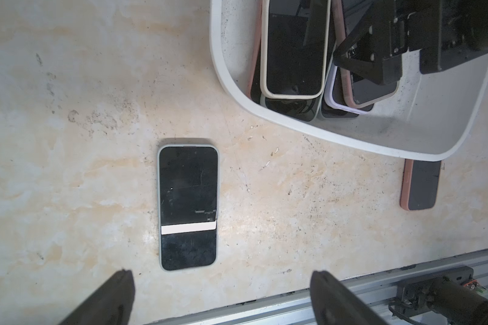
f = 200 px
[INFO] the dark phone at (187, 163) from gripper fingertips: 155 mm
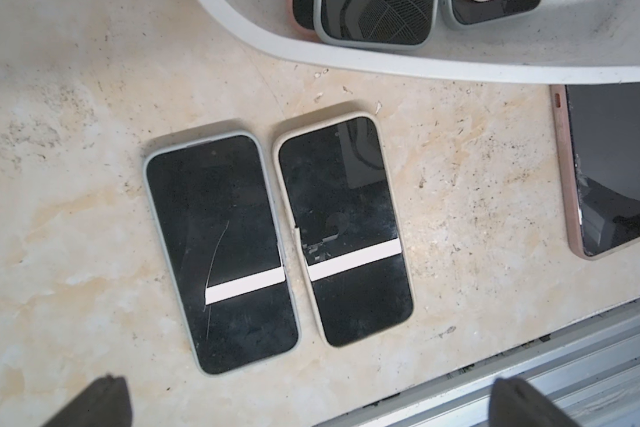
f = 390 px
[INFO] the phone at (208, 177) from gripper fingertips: 162 mm
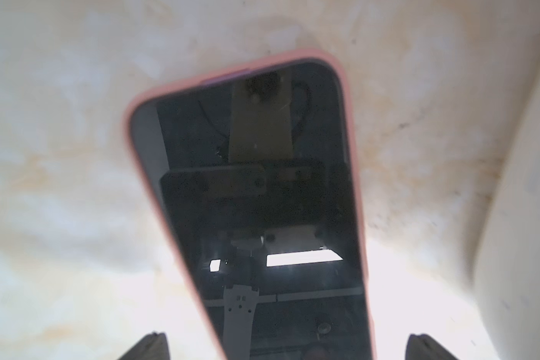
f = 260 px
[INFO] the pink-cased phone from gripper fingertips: 89 mm
